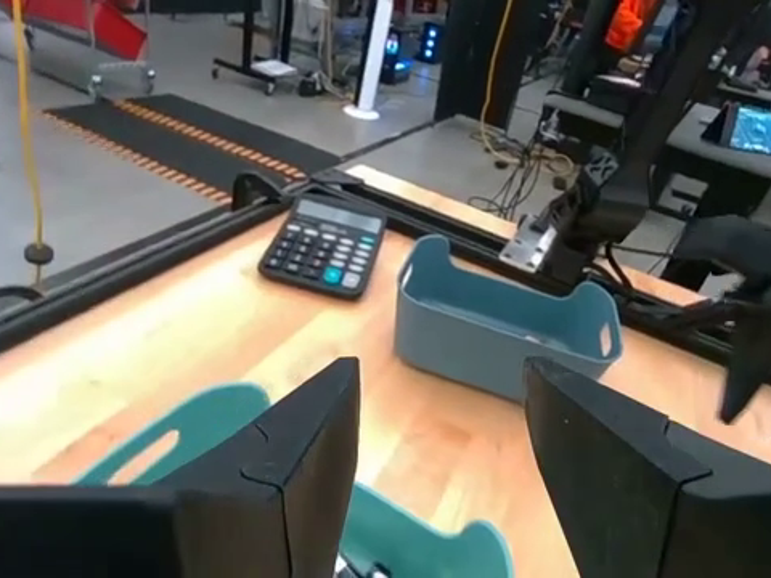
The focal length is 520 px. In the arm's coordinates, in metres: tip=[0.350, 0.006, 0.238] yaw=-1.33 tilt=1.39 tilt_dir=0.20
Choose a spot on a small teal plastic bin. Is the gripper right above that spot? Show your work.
Small teal plastic bin: at (463, 329)
Where the gripper would land: below the image
Gap right in the image ≈ 0.085 m
Gap up in the image ≈ 0.278 m
Image right, in the arm's axes = (cos(yaw), sin(yaw)) = (cos(-1.33), sin(-1.33)) = (0.238, -0.971)
Image up, in the arm's axes = (-sin(yaw), cos(yaw)) = (0.971, 0.238)
Move = gap right × image right + gap up × image up = 0.085 × (0.238, -0.971) + 0.278 × (0.971, 0.238) = (0.290, -0.016) m
Target = tip + move = (0.350, 0.006) + (0.290, -0.016) = (0.640, -0.010) m
Length of the move = √(0.290² + (-0.016)²) = 0.290 m
Lined up (within 0.02 m)? 0.290 ≥ 0.02, so no
